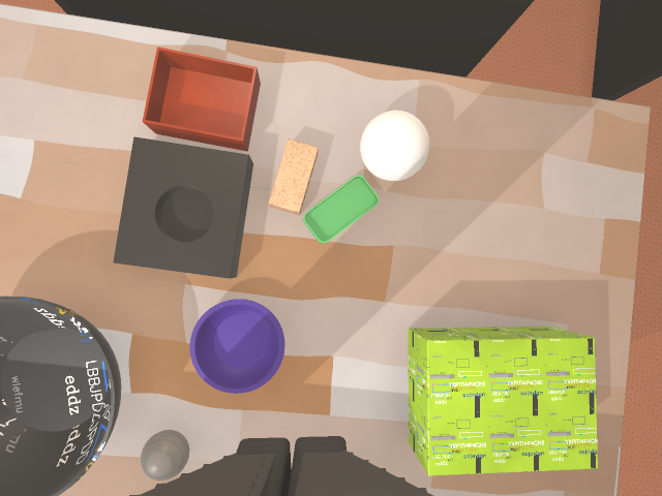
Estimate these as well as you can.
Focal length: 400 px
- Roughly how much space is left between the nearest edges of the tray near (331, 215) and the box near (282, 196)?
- 4 mm
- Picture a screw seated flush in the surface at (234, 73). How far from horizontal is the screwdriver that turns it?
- 0 deg
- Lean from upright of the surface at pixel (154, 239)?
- 90 deg
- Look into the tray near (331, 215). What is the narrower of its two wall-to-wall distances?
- 34 mm
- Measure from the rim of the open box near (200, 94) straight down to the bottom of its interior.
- 33 mm
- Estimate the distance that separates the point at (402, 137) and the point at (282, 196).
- 125 mm
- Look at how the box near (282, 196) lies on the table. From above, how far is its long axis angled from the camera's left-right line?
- 74 deg
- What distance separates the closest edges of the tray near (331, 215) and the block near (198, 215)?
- 58 mm
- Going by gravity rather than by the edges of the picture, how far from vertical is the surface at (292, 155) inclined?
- 90 deg
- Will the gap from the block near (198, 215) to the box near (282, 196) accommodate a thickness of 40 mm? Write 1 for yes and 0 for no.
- 0
